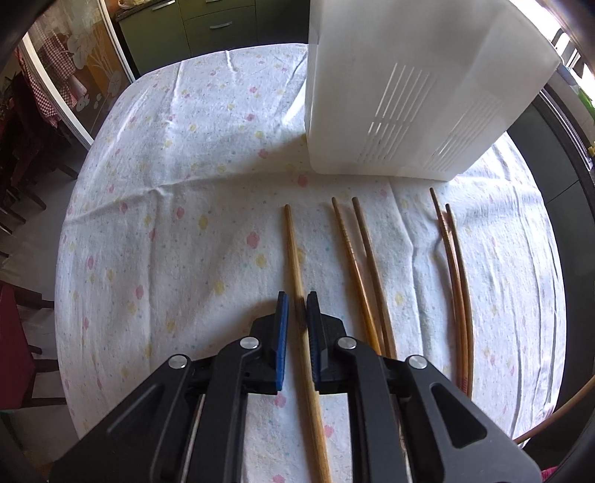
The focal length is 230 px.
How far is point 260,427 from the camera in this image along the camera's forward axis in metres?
0.105

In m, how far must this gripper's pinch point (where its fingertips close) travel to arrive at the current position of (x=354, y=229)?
0.060

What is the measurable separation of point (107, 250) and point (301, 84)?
0.787ft

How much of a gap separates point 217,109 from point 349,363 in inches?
8.80

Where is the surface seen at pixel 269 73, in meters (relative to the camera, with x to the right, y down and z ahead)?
(-0.030, -0.194, 0.207)

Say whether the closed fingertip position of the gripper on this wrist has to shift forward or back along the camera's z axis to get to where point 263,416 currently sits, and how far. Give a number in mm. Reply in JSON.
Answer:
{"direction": "back", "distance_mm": 23}

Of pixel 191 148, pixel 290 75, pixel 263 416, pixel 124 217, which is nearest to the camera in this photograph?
pixel 263 416

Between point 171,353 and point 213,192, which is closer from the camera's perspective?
point 171,353

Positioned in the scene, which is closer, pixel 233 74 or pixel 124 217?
pixel 124 217

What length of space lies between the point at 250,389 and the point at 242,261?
0.272 ft

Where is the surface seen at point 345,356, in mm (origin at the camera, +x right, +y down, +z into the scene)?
(17, 39, 71)

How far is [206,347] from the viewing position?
11.9 centimetres

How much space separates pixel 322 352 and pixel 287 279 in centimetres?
6.4

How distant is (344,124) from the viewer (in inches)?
4.37

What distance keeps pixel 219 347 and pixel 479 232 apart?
219mm

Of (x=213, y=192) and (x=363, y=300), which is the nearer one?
(x=363, y=300)

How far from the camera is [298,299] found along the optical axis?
0.128m

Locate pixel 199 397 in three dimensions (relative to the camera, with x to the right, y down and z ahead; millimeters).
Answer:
(-34, 54, 61)

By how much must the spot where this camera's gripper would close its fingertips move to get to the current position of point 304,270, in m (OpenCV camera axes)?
(0.006, -0.019, 0.006)

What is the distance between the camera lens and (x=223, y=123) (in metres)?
0.176

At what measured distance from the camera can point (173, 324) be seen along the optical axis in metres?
0.122

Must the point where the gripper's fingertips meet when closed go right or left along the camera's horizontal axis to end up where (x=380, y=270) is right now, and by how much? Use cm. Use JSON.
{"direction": "right", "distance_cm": 5.4}

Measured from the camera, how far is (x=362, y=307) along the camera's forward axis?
12.8 cm

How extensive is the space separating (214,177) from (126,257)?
0.295 ft

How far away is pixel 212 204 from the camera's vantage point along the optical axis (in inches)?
5.83

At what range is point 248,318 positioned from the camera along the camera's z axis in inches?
4.97

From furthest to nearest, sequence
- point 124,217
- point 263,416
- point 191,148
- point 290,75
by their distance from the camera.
point 290,75 > point 191,148 > point 124,217 > point 263,416
